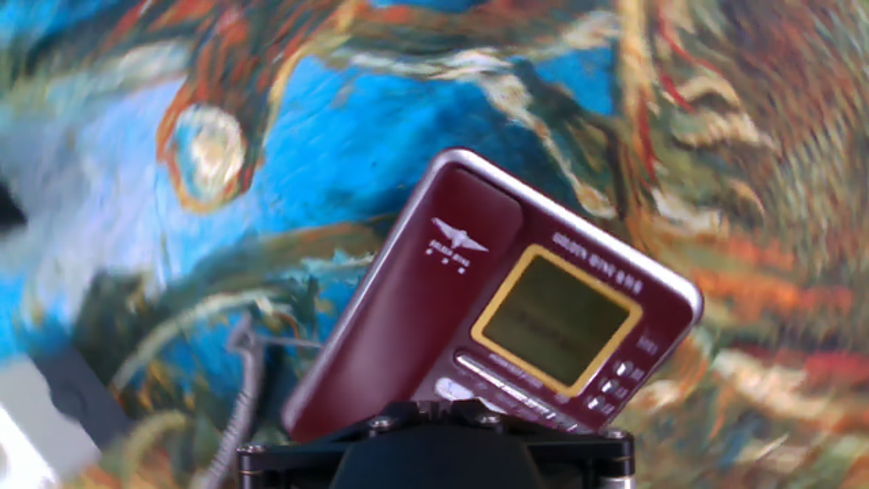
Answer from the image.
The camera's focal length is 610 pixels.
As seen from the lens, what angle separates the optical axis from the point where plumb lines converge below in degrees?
6
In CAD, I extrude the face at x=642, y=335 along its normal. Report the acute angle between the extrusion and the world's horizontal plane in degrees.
76
